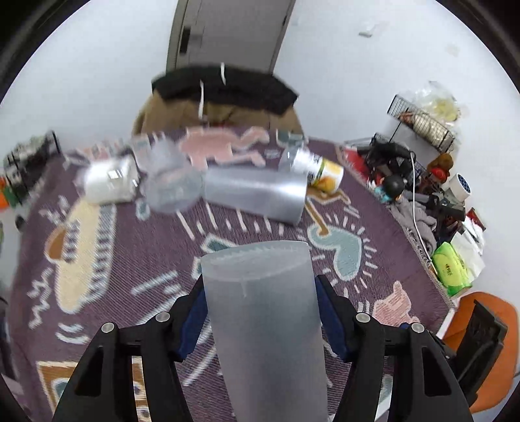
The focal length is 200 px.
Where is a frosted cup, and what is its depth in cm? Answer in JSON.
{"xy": [273, 194], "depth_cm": 27.9}
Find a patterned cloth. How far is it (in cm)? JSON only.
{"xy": [94, 266], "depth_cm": 19.8}
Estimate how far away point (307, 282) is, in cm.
10.5
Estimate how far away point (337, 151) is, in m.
0.544
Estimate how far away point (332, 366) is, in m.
0.194
